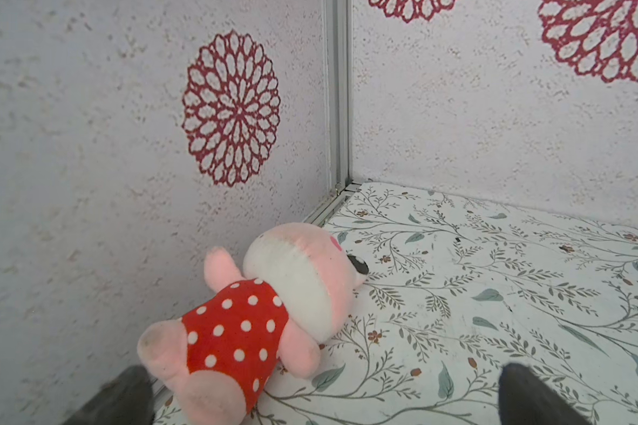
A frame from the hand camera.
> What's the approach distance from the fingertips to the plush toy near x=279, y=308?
15.5cm.
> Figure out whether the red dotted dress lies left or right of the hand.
Left.
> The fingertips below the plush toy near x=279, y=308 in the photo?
Yes.
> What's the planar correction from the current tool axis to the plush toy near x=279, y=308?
3.8cm left; 13.0cm down.
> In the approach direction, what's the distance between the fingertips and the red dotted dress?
13.4cm.
